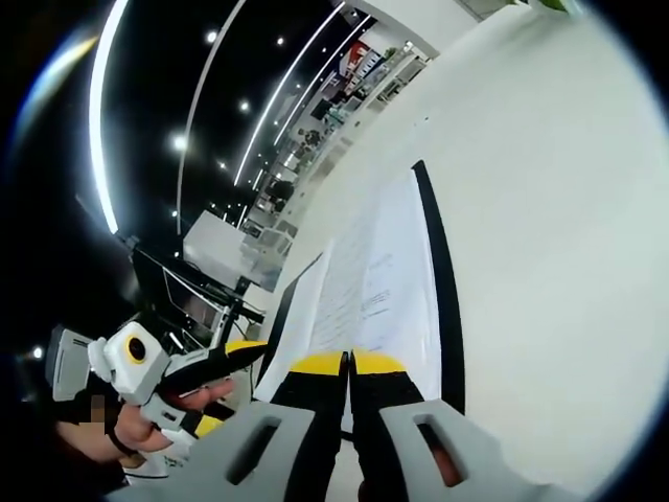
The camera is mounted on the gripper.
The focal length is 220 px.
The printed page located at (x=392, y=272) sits 201 millimeters from the camera.
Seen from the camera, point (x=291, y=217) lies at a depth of 2971 millimeters.
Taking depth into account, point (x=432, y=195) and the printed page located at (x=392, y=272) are 94 millimeters apart.
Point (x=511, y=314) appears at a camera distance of 93 millimeters.
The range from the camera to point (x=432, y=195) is 214 millimeters.
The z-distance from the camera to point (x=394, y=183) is 305 millimeters.
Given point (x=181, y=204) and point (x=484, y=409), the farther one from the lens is point (x=181, y=204).
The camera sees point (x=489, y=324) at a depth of 103 millimeters.
